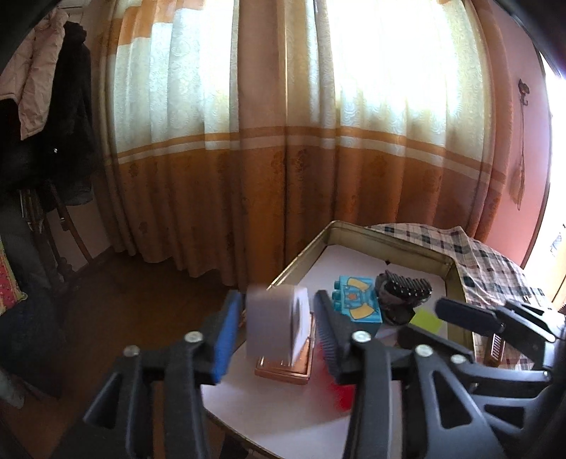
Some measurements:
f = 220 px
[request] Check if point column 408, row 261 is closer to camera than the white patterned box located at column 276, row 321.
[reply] no
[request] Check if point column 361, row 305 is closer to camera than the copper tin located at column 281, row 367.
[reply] no
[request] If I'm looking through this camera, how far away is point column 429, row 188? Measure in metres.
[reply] I'd estimate 0.545m.
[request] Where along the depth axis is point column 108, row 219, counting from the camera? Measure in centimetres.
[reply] Estimated at 116.4cm.
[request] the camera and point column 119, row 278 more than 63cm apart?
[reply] yes
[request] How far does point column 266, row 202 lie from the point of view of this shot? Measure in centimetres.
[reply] Its depth is about 71.2cm.
